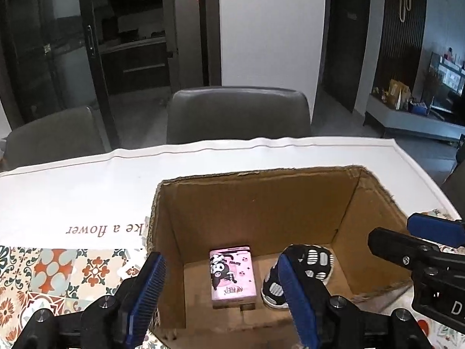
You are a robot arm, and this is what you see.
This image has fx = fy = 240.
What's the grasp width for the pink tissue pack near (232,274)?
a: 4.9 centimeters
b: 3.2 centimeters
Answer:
a
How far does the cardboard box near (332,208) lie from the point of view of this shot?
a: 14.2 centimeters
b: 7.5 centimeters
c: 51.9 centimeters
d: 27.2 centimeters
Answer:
d
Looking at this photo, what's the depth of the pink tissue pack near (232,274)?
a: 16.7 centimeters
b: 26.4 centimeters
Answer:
b
